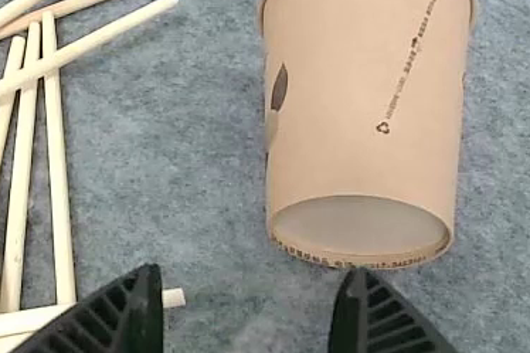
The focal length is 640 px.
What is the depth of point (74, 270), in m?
0.19
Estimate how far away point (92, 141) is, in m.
0.22
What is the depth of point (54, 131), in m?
0.21
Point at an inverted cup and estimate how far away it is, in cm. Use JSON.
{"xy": [366, 104], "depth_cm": 16.8}
